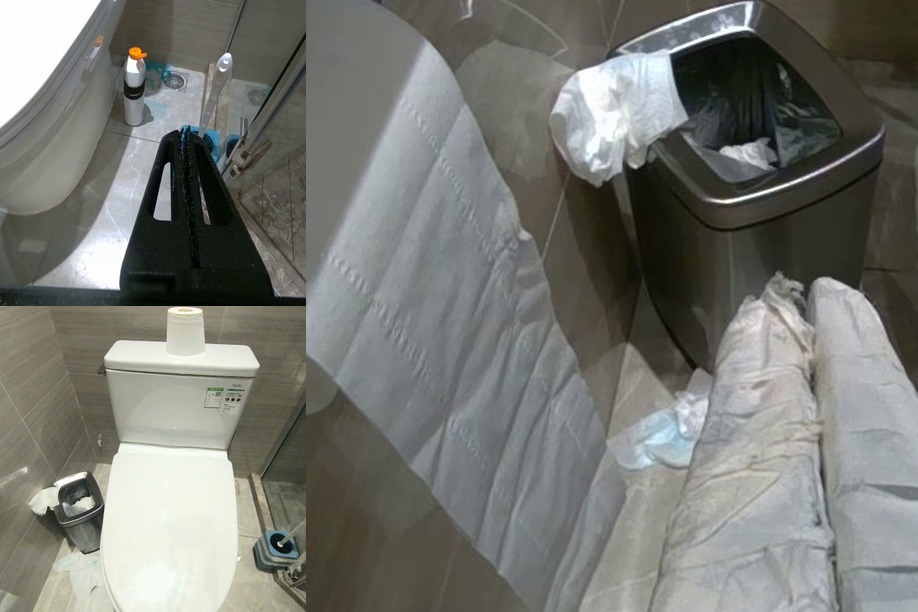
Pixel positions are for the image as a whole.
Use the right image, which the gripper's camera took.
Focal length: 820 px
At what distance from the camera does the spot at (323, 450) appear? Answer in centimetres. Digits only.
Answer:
36.3
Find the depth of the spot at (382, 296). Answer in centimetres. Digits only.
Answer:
21.4
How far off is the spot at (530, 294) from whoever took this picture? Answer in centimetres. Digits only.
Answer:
30.0
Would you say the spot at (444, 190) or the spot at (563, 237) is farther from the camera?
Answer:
spot at (563, 237)
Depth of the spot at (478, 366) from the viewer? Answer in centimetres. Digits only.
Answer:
27.0
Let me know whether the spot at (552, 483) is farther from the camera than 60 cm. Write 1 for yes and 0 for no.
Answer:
0
